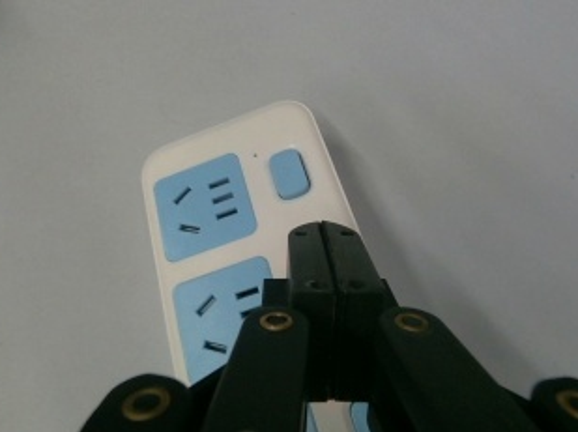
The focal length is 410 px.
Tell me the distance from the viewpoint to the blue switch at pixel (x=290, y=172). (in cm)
14.1 centimeters

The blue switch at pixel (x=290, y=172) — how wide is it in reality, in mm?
11 millimeters

